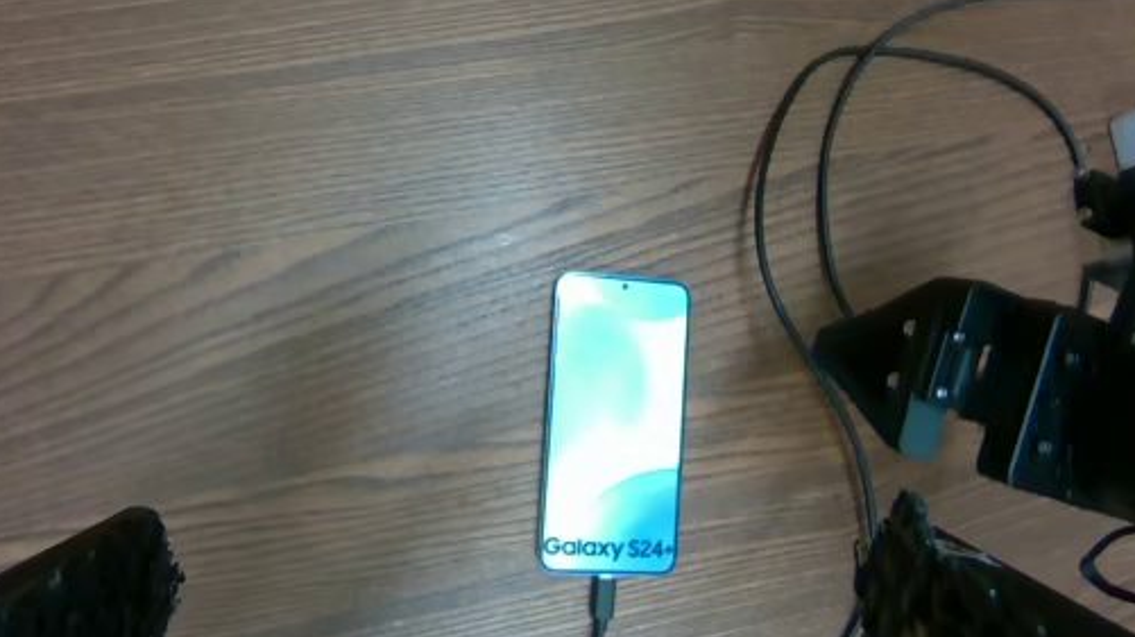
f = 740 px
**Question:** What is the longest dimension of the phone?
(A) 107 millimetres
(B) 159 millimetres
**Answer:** (B) 159 millimetres

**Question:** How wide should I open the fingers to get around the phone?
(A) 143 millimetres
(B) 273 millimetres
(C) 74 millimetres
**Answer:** (C) 74 millimetres

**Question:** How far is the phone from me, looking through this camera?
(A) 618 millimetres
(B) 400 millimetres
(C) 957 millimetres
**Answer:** (B) 400 millimetres

